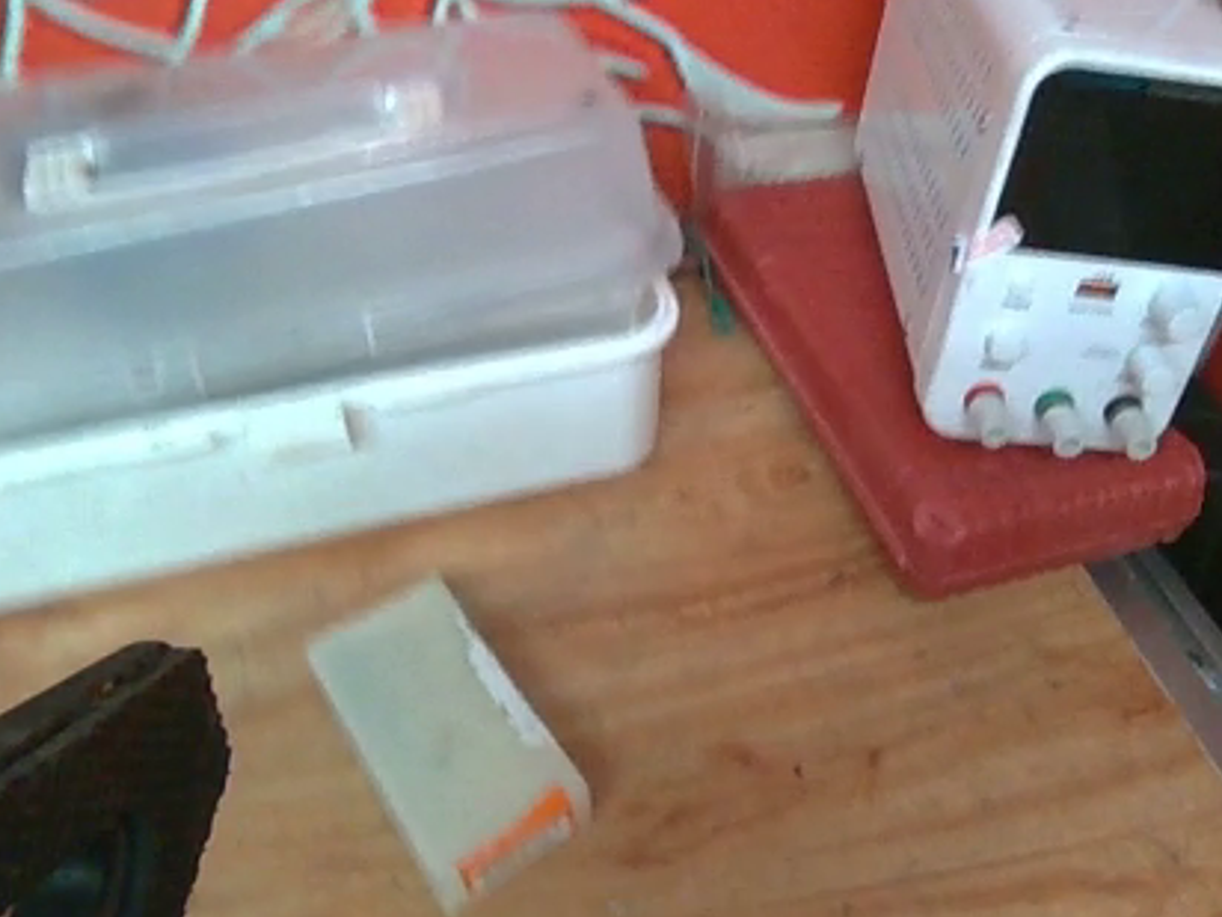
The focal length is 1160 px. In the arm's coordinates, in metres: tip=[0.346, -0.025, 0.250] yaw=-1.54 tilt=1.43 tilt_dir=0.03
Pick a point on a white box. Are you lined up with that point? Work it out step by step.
White box: at (25, 523)
Going straight down, the gripper lands: below the picture
Error right in the picture ≈ -0.231 m
Error up in the picture ≈ 0.193 m
Picture right, in the arm's axes = (cos(yaw), sin(yaw)) = (cos(-1.54), sin(-1.54)) = (0.031, -1.000)
Picture up, in the arm's axes = (-sin(yaw), cos(yaw)) = (1.000, 0.031)
Move = error right × picture right + error up × picture up = -0.231 × (0.031, -1.000) + 0.193 × (1.000, 0.031) = (0.186, 0.237) m
Goal = tip + move = (0.346, -0.025) + (0.186, 0.237) = (0.532, 0.212) m
Length of the move = √(0.186² + 0.237²) = 0.301 m
Lined up (within 0.02 m)? 0.301 ≥ 0.02, so no
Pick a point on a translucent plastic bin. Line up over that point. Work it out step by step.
Translucent plastic bin: at (123, 241)
Going straight down, the gripper lands: below the picture
Error right in the picture ≈ -0.185 m
Error up in the picture ≈ 0.221 m
Picture right, in the arm's axes = (cos(yaw), sin(yaw)) = (cos(-1.54), sin(-1.54)) = (0.031, -1.000)
Picture up, in the arm's axes = (-sin(yaw), cos(yaw)) = (1.000, 0.031)
Move = error right × picture right + error up × picture up = -0.185 × (0.031, -1.000) + 0.221 × (1.000, 0.031) = (0.215, 0.192) m
Goal = tip + move = (0.346, -0.025) + (0.215, 0.192) = (0.561, 0.167) m
Length of the move = √(0.215² + 0.192²) = 0.288 m
Lined up before moving (within 0.02 m)? 0.288 ≥ 0.02, so no
